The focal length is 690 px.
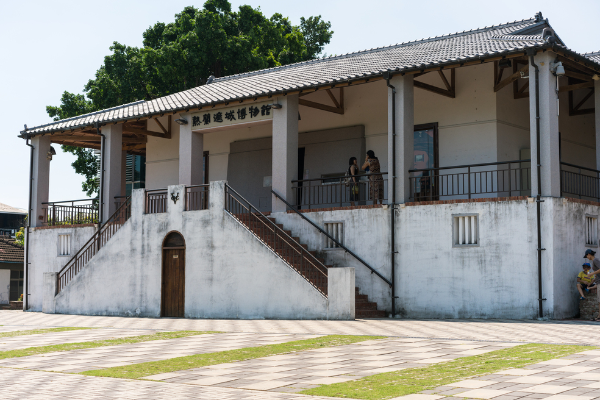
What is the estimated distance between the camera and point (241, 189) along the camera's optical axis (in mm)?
24393

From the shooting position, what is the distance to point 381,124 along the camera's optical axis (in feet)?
68.7

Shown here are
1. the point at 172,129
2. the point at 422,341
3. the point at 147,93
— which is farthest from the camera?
the point at 147,93

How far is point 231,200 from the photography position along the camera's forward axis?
60.9 feet

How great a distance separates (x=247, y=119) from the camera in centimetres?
2047

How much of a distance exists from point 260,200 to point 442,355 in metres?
15.1

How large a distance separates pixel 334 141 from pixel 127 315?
8264mm

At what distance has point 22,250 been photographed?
3480cm

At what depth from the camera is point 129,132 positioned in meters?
24.7

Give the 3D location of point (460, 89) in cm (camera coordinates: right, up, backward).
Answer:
(455, 314, -1958)

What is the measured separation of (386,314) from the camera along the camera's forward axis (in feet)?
56.0

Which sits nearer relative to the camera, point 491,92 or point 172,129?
point 491,92

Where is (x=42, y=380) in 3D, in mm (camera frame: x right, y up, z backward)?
(-2994, -2099, -8027)

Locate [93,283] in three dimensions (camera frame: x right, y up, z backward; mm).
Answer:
(-6179, -2491, -20626)

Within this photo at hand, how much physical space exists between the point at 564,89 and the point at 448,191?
4086 mm

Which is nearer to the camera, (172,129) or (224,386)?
(224,386)

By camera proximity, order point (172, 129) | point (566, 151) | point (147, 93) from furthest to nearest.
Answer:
1. point (147, 93)
2. point (172, 129)
3. point (566, 151)

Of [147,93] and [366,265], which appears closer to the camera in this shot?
[366,265]

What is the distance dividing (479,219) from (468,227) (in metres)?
0.34

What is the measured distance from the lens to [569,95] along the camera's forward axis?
21.4 meters

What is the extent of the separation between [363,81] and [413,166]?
2518 millimetres

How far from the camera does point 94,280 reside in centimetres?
2063

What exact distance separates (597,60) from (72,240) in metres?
17.4
